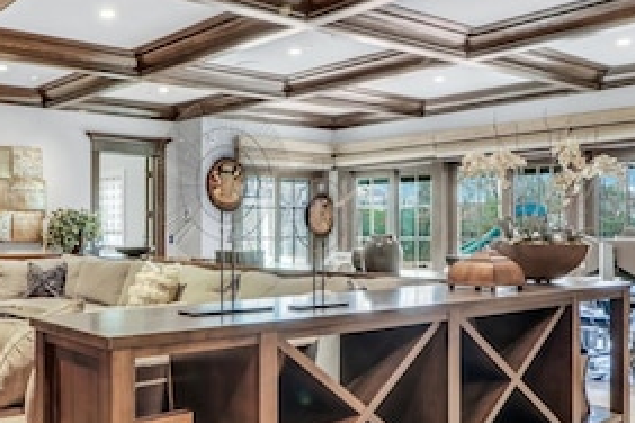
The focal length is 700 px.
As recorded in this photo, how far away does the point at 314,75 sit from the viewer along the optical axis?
7.43 metres

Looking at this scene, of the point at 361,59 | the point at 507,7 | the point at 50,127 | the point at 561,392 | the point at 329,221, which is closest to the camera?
the point at 329,221

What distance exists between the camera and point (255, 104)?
8.33m

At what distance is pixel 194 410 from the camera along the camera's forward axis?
236 centimetres

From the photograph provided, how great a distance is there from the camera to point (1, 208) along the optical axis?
750 cm

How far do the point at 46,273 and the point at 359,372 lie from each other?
4770 millimetres

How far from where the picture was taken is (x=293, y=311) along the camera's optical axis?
2393 millimetres

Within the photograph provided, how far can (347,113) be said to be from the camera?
9.38 metres

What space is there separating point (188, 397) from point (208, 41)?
12.9ft

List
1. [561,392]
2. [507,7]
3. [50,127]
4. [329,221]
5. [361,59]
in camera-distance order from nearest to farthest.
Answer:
[329,221]
[561,392]
[507,7]
[361,59]
[50,127]

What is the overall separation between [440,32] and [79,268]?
3956 millimetres

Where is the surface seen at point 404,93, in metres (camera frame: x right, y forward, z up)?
(0.95, 8.36, 1.36)

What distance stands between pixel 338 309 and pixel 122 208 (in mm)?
7067

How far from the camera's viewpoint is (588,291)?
3489mm

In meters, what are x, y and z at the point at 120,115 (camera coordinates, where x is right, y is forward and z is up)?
(-2.50, 8.66, 1.21)

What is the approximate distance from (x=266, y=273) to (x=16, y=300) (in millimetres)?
3245

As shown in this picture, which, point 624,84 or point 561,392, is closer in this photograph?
point 561,392

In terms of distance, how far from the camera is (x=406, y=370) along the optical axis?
2794mm

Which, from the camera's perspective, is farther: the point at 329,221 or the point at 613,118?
the point at 613,118

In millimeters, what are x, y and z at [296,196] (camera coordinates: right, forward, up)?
(-349, 10251, 211)

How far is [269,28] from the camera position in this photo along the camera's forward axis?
5.18 metres

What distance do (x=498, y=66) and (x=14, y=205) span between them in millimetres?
5246

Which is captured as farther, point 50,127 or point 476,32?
point 50,127
